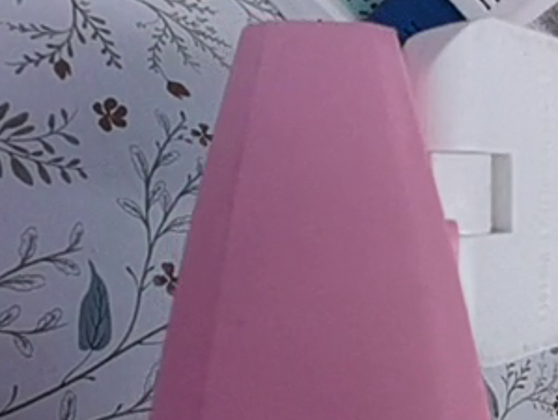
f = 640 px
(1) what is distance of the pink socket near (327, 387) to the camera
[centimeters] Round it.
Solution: 5 centimeters
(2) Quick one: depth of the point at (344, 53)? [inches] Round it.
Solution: 4 inches
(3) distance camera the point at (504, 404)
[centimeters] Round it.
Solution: 32 centimeters
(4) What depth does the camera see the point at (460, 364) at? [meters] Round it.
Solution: 0.06 meters
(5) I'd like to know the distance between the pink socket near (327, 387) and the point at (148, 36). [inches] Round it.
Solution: 11 inches
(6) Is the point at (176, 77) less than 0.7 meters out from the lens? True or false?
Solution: true
